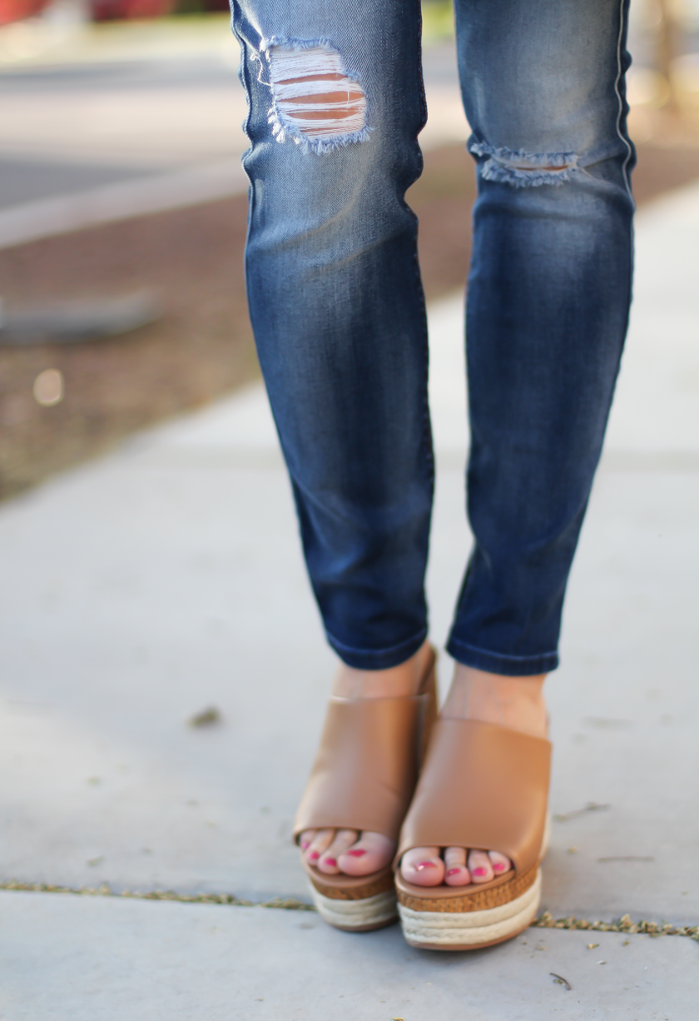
In this image, the depth of the tan leather wedge sandal at (365,792) is roughly 111.8 cm.
